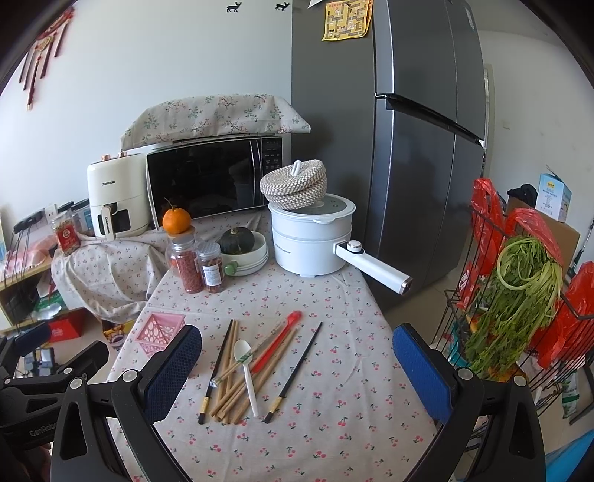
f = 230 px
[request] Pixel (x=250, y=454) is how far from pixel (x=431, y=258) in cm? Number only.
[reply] 99.7
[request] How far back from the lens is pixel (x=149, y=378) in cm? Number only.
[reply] 6.5
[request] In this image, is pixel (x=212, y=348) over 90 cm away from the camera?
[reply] No
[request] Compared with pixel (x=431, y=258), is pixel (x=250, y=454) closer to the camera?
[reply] Yes
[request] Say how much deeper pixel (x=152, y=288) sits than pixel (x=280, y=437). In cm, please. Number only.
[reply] 42.0
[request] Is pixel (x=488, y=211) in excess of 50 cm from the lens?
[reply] No
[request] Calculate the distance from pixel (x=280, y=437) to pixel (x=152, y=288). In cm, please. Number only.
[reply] 66.3
